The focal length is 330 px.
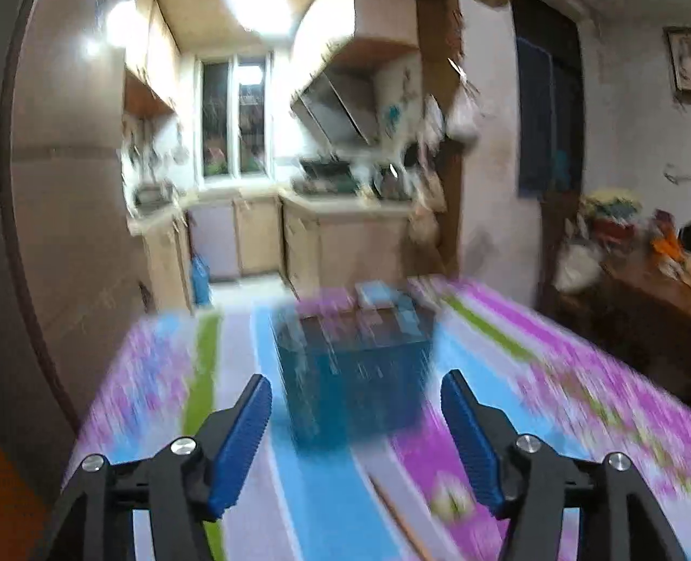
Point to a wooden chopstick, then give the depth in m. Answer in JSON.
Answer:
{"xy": [417, 544], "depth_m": 0.199}

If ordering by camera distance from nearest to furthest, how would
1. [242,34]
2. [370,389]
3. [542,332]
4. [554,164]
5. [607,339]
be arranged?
[370,389] < [542,332] < [607,339] < [554,164] < [242,34]

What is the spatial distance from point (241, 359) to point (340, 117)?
2.120 m

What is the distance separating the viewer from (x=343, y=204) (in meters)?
1.650

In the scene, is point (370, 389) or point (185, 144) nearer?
point (370, 389)

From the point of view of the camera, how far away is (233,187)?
3004 mm

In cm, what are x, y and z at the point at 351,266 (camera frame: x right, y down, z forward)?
(2.9, -6.8, 164.5)

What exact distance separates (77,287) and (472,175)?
58.79 inches

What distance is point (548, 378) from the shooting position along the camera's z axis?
0.388 meters

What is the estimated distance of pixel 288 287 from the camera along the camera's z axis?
109.56 inches

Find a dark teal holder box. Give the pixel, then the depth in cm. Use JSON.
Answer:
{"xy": [355, 374], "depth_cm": 27.7}

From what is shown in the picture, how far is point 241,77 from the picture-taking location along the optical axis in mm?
2838

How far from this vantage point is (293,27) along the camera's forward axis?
232.0 cm

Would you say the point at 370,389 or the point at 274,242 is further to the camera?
the point at 274,242

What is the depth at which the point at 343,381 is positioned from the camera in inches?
10.90

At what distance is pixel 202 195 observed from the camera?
2818 mm

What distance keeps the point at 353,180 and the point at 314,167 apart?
0.924 ft

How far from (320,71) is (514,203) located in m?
1.425

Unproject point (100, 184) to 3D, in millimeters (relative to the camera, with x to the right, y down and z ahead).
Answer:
(-663, -269, 694)
